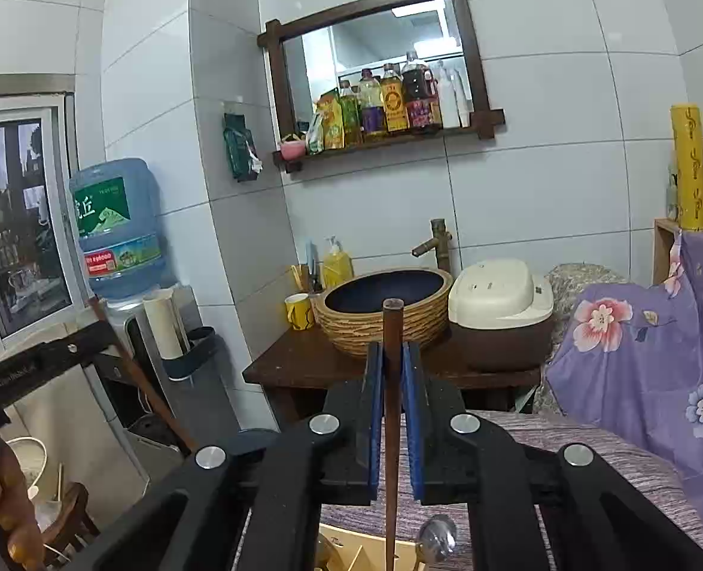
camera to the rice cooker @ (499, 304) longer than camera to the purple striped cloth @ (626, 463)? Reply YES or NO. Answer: YES
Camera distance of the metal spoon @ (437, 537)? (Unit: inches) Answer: About 9.7 inches.
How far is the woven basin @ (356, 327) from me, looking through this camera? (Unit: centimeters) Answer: The woven basin @ (356, 327) sits about 86.3 centimeters away.
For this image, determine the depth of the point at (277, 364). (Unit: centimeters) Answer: It's about 101.9 centimeters away.
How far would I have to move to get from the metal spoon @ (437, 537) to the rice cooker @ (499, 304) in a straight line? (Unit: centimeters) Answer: About 51.8 centimeters.
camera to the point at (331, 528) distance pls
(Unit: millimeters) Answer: Around 307 millimeters.
